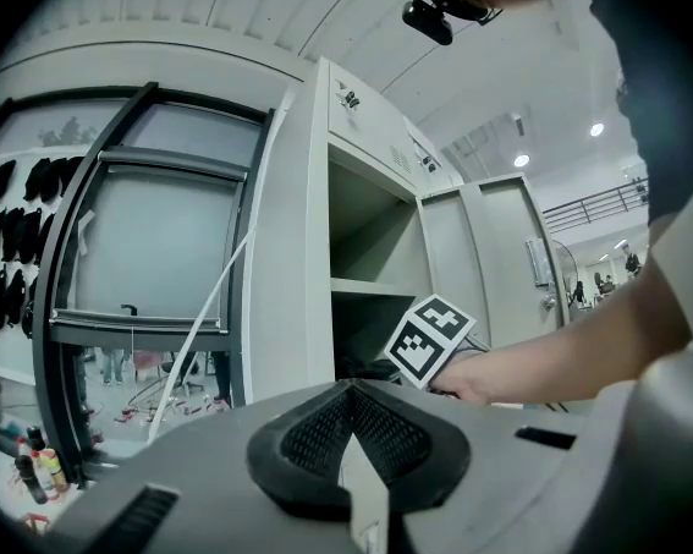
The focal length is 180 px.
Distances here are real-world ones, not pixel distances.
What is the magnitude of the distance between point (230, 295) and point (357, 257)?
0.552 metres

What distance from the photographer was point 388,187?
1.189 feet

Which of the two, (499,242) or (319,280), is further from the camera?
(499,242)

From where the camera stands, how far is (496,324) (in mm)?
277

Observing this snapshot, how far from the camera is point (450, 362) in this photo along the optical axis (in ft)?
0.600

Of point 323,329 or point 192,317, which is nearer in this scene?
point 323,329

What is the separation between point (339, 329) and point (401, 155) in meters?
0.557

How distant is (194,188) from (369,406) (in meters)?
1.155

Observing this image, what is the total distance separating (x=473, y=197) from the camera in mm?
330

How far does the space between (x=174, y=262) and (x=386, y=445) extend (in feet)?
3.214

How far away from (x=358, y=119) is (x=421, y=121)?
169.5cm

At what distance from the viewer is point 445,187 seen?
0.576 meters

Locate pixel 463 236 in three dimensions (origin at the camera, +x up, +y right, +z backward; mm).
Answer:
(84, 240, -337)

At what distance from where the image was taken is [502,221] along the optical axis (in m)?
0.302

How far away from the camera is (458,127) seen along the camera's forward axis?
117.7 cm

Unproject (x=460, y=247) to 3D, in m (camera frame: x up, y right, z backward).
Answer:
(0.061, 0.231, -0.340)

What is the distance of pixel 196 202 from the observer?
0.738m

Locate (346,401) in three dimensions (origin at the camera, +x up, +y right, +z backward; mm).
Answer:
(-73, 0, -95)

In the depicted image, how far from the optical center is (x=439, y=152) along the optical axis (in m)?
0.704

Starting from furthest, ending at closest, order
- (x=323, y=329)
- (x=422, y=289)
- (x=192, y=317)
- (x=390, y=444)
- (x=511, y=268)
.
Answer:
(x=192, y=317) → (x=422, y=289) → (x=511, y=268) → (x=323, y=329) → (x=390, y=444)

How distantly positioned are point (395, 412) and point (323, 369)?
0.116m

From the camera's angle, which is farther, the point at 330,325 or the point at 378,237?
the point at 378,237

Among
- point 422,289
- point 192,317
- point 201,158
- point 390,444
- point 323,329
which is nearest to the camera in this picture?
point 390,444
